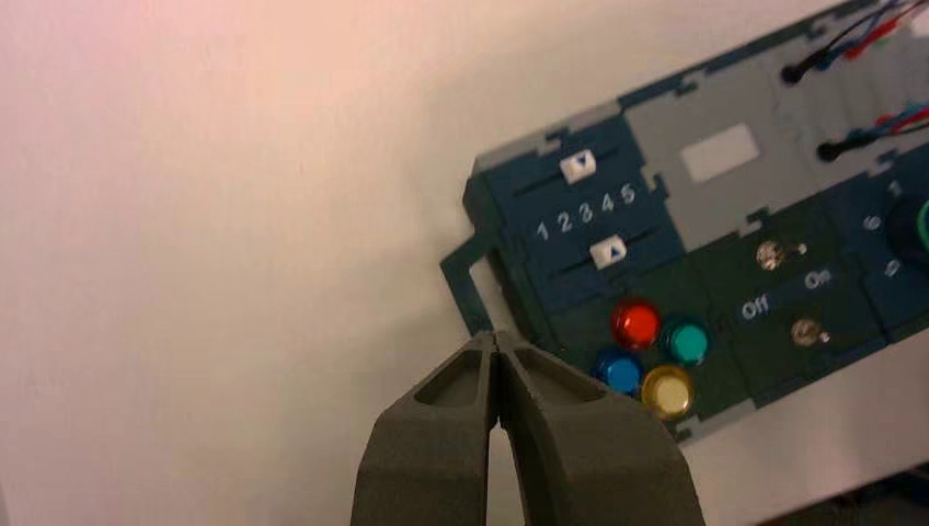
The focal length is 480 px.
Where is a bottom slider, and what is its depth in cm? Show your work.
Location: (607, 250)
Edge pixels: (592, 260), (624, 244)
Size in pixels = sqrt((624 - 592)^2 + (260 - 244)^2) = 36 px
Physical size ≈ 2.0 cm
Distance = focal length * physical size / size in pixels = 480 * 2.0 / 36 = 26.7 cm
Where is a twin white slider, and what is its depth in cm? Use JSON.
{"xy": [577, 164], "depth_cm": 28.4}
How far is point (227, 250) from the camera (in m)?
0.372
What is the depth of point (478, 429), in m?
0.081
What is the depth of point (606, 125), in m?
0.302
